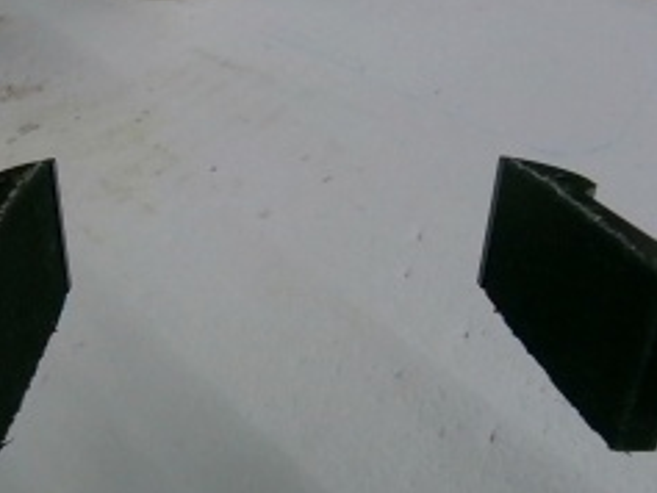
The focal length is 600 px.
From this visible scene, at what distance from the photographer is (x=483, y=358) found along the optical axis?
191 mm

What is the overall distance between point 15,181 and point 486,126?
227 millimetres

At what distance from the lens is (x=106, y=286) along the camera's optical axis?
18.7cm

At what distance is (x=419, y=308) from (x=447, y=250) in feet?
0.097

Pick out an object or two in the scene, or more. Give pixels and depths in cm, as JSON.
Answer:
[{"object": "scuffed white foam mat", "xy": [306, 123], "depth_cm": 26.3}]

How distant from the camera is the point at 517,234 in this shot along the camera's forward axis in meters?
0.108

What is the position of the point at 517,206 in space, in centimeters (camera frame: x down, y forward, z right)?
(-0.7, 10.7, 3.1)

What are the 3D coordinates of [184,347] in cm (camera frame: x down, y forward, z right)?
(3.0, 17.6, -4.3)

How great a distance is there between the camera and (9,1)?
313mm

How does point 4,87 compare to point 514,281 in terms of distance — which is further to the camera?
point 4,87

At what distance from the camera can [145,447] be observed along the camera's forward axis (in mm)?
154

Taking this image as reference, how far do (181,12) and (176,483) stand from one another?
261 mm

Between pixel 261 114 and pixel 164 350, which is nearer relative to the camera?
pixel 164 350

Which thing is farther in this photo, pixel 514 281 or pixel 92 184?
pixel 92 184

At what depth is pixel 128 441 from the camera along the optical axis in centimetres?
15.4

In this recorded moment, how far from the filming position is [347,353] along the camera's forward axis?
0.184 m

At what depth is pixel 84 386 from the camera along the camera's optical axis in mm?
163

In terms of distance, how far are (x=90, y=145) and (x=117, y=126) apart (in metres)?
0.017
